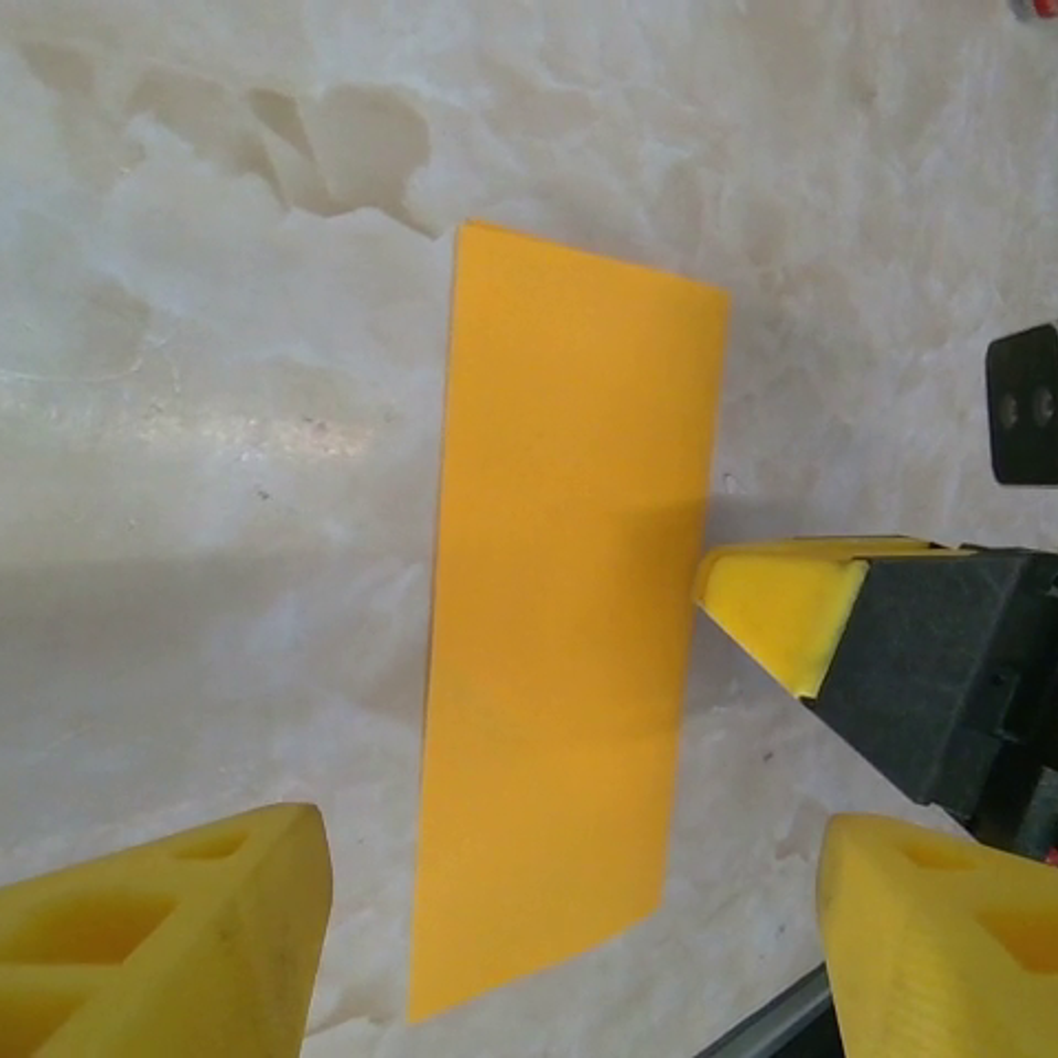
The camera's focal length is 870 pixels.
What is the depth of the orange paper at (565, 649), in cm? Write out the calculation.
Physical span ~ 20.1 cm
Endpoints: (542, 966), (594, 256)
Span in the image = sqrt((594 - 542)**2 + (966 - 256)**2) = 712 px
Distance = focal length * physical span / span in the image = 870 * 20.1 / 712 = 24.6 cm
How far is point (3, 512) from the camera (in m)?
0.139
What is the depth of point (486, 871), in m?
0.231
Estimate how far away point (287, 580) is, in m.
0.177
